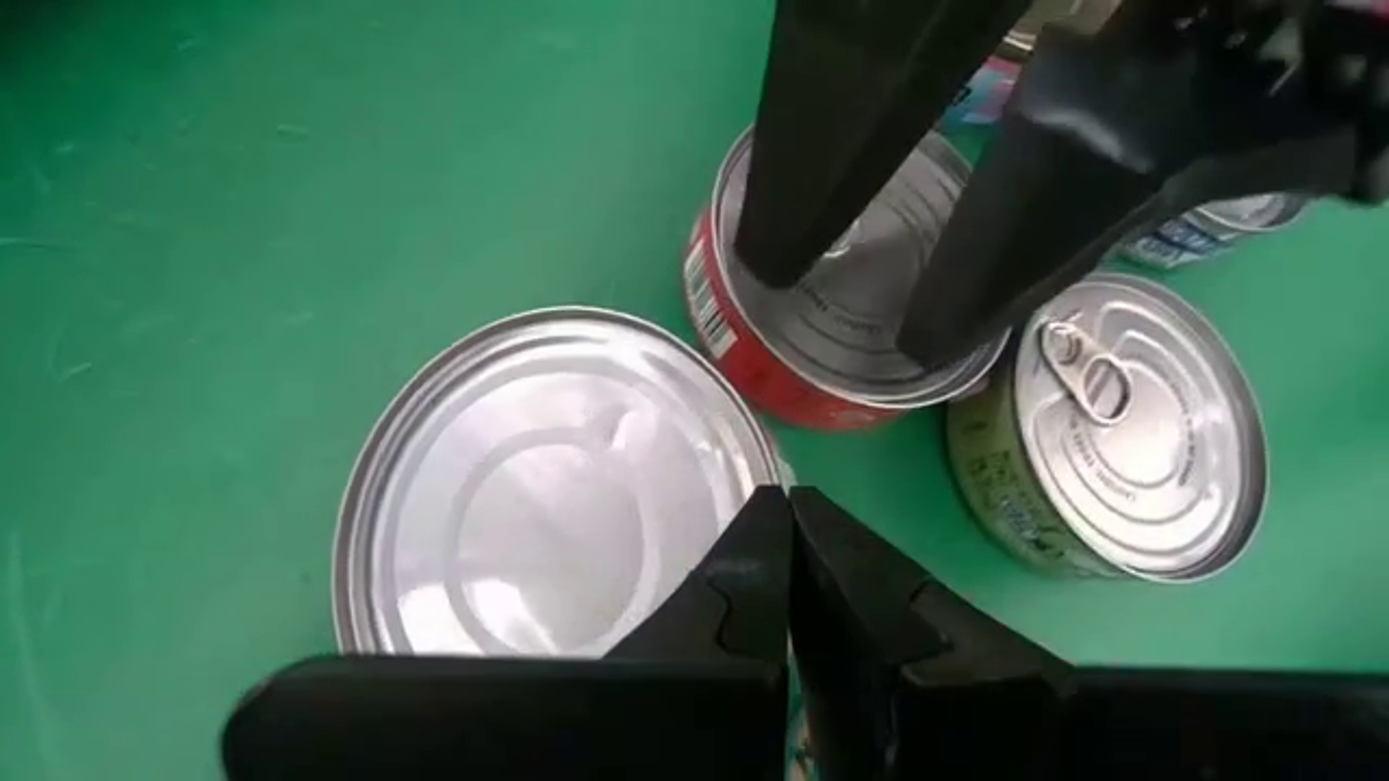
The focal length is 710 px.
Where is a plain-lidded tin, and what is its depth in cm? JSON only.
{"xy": [1107, 441], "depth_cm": 18.8}
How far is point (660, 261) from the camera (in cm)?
19.3
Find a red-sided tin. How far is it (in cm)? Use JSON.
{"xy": [797, 343], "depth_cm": 16.9}
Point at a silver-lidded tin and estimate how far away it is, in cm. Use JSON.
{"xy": [1194, 237], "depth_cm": 23.0}
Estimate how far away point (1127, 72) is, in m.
0.129
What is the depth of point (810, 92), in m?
0.096
